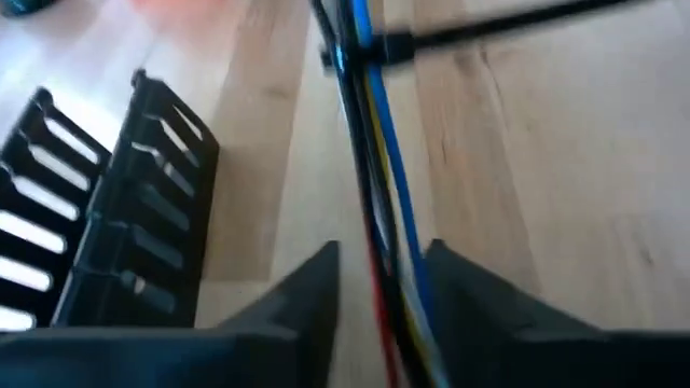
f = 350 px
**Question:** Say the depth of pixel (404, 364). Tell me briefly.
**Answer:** Seen from the camera, pixel (404, 364) lies at a depth of 0.095 m.

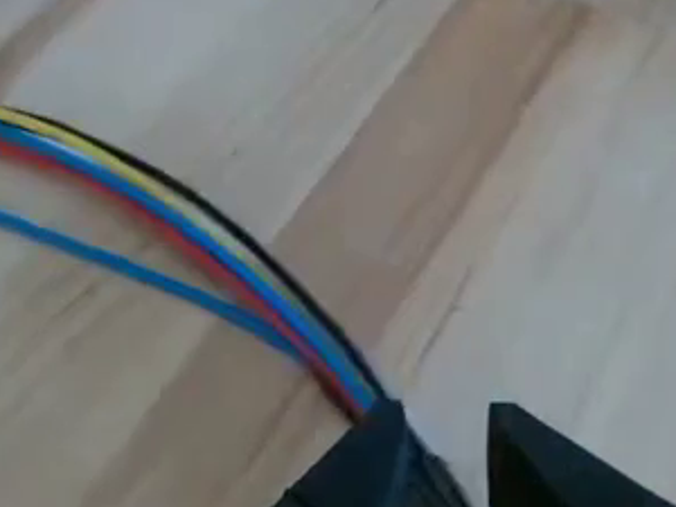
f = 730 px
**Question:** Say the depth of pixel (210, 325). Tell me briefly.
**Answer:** Seen from the camera, pixel (210, 325) lies at a depth of 0.141 m.

